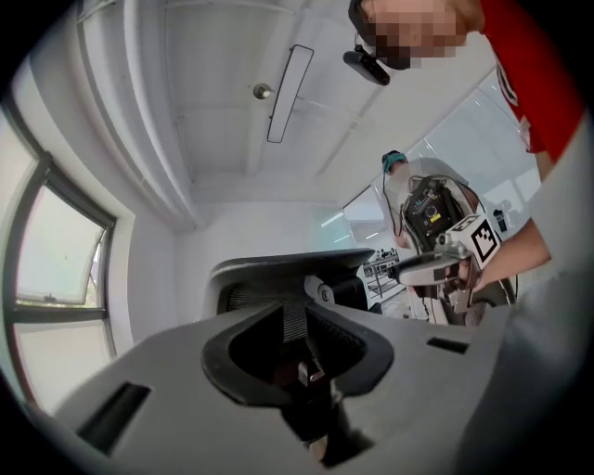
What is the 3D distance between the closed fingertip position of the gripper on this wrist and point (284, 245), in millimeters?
2369

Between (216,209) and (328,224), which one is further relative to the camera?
(328,224)

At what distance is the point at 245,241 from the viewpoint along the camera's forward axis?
228.4 cm

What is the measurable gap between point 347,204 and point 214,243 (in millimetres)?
2918

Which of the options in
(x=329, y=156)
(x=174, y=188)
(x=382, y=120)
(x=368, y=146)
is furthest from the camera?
(x=329, y=156)

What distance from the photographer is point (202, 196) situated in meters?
2.338

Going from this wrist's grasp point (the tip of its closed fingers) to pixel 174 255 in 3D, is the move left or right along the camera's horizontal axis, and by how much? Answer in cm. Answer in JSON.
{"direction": "left", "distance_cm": 195.2}

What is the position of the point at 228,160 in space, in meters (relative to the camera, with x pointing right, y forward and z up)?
(-1.354, 2.428, 1.505)

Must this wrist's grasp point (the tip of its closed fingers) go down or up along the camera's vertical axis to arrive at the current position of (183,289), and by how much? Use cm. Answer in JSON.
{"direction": "down", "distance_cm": 75.3}

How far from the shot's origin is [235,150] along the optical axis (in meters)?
2.267

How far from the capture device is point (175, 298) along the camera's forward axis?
1.610 metres

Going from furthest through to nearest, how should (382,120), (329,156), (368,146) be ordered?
(329,156)
(368,146)
(382,120)

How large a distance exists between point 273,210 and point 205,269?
1588 mm

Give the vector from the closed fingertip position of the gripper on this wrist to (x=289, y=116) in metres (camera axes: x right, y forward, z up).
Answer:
(-0.116, 1.455, 1.695)

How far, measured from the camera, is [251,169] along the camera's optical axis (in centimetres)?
271.2

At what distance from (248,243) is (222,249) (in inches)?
17.19

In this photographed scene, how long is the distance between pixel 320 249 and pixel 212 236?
1960 mm

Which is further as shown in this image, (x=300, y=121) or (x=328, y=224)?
(x=328, y=224)

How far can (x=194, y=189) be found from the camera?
7.649 ft

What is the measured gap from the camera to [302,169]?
3.082 metres

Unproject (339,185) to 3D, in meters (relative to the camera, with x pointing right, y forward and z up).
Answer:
(1.014, 3.180, 1.240)

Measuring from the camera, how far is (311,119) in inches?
79.69

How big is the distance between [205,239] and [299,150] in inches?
96.29

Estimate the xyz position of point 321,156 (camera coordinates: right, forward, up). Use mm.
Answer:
(538, 2805, 1763)

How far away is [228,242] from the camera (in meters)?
2.189

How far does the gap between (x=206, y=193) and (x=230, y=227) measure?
36.28 inches
